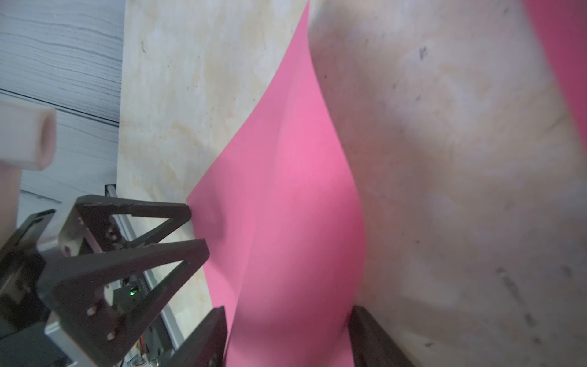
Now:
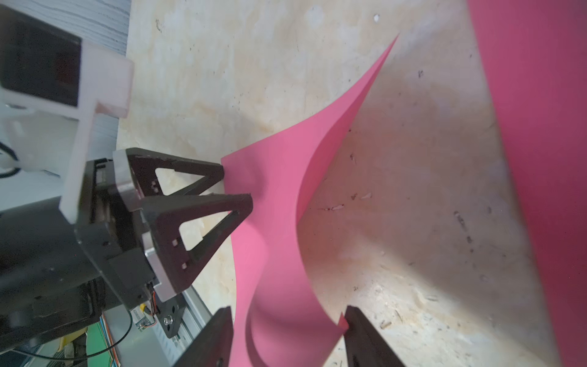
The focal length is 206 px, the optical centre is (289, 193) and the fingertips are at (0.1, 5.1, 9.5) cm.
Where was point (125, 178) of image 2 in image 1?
[51, 234]
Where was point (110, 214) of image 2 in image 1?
[18, 281]
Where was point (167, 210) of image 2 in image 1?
[71, 276]
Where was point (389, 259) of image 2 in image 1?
[396, 335]
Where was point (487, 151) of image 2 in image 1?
[555, 168]
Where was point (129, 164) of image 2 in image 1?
[71, 215]
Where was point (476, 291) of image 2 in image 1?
out of view
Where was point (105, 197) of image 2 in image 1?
[21, 259]
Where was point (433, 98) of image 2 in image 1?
[446, 86]
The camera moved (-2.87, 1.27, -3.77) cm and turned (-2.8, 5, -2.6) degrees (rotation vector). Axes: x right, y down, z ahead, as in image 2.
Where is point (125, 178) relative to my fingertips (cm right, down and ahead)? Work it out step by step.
Match in image 1: (51, 234)
Lens distortion: small
With the camera's turn undone = (51, 234) rotated by (2.8, -5, 2.6) degrees = (5, 215)
Disparity in x = 5 - 125 = -120 px
Pixels from centre = 5 - 289 = -284 px
Depth = (focal length × move right - pixels from centre × move ahead) / disparity = (206 × (-2.87) - (-284) × (-3.77)) / (-120) = (-591.22 - 1070.68) / (-120) = -1661.9 / (-120) = 13.8 cm
Right of the camera = (x - centre x) × depth / focal length = (125 - 289) × 13.8 / 206 = -11.0 cm
Down from the camera = (y - centre y) × depth / focal length = (178 - 193) × 13.8 / 206 = -1.0 cm
From the fingertips = (right, down, depth) - fingertips = (-11.0, -1.0, 13.8) - (0.1, 5.1, 9.5) = (-11.1, -6.1, 4.3) cm
Would closing now pinch that exact spot? no
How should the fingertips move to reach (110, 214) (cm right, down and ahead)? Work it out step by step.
Match in image 1: (18, 281)
Lens distortion: small
With the camera's turn undone = (18, 281) rotated by (2.8, -5, 2.6) degrees = (-35, 266)
Disparity in x = -35 - 110 = -145 px
Pixels from centre = -35 - 289 = -324 px
Depth = (focal length × move right - pixels from centre × move ahead) / disparity = (206 × (-2.87) - (-324) × (-3.77)) / (-145) = (-591.22 - 1221.48) / (-145) = -1812.7 / (-145) = 12.5 cm
Right of the camera ≈ -10.9 cm
Down from the camera ≈ 1.1 cm
From the fingertips = (right, down, depth) - fingertips = (-10.9, 1.1, 12.5) - (0.1, 5.1, 9.5) = (-11.0, -4.0, 3.0) cm
Would closing now pinch that exact spot? no
